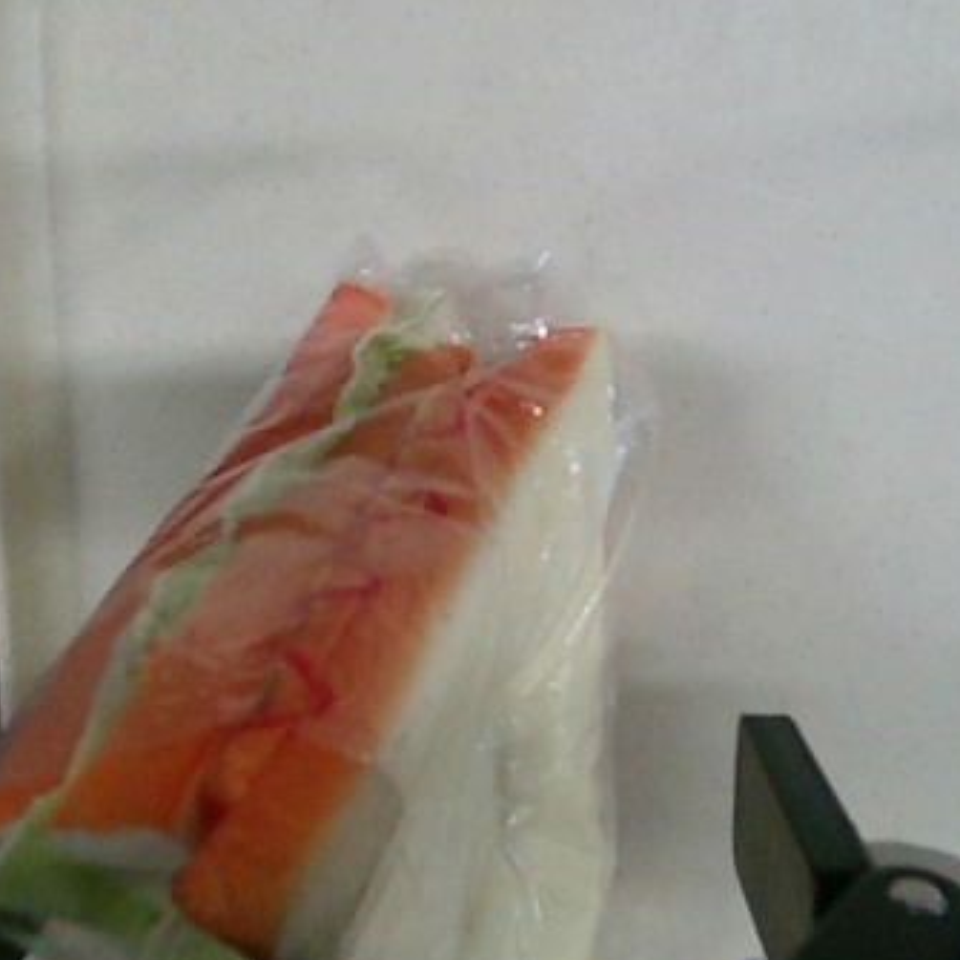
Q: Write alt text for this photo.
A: A plastic-wrapped, sandwich-like item on a pale surface, seen from a gripper camera.
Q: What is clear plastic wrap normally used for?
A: It is used to cover items and keep them clean or fresh.
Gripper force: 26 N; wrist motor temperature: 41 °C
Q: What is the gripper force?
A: 26 N
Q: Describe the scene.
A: A long item in clear plastic, which looks like a packaged sandwich, lies on a pale surface. It has an orange-red face with green and pinkish streaks and a whitish side. Dark gripper parts show at the lower right, and something green and dark is at the lower left.
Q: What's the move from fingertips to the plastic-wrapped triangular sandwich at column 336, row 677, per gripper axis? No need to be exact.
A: 0.01 metres to the left, 0.03 metres up, 0.04 metres back
